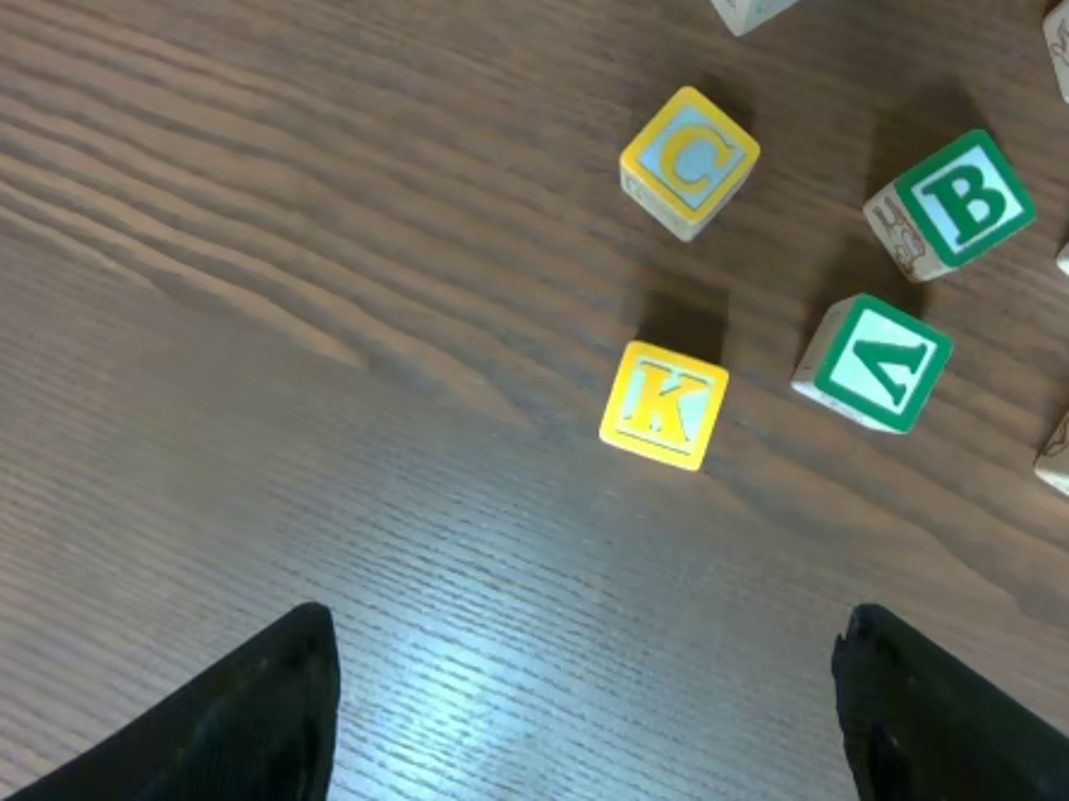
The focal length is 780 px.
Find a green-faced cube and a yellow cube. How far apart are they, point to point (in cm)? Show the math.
Green-faced cube: at (950, 209), depth ≈ 21.6 cm
Yellow cube: at (689, 159), depth ≈ 22.0 cm
Offset in the image plane ≈ 7.4 cm
Depth offset = 22.0 - 21.6 = 0.4 cm
Total distance = √(offset in the image plane² + depth offset²) = √(7.4² + 0.4²) = 7.4 cm
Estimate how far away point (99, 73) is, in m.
0.264
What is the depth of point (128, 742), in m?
0.062
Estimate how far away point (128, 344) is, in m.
0.262
